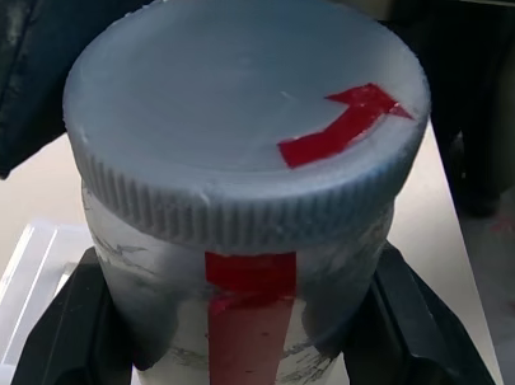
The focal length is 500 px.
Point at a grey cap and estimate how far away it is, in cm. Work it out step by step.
Pixel: (233, 108)
Endpoints: (65, 121), (425, 121)
Span in the image = 425 - 65 = 360 px
True span ~ 5.0 cm
Distance from the camera = focal length * true span / span in the image = 500 * 5.0 / 360 = 6.9 cm
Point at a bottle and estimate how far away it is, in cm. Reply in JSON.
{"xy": [246, 325], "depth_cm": 8.0}
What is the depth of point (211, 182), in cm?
6.3
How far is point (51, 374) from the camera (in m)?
0.080
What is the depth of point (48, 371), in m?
0.080
